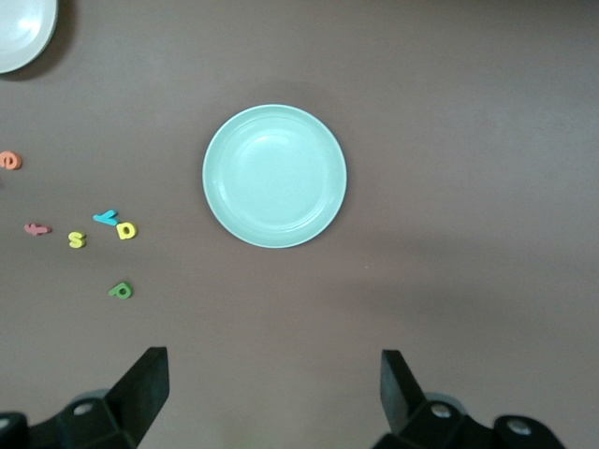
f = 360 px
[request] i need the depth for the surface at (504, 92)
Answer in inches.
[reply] 19.7 in.
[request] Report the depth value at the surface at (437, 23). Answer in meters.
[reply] 0.481 m.
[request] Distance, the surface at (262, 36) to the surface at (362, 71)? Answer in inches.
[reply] 5.7 in.
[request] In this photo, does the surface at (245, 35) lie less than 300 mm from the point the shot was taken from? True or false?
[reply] False.
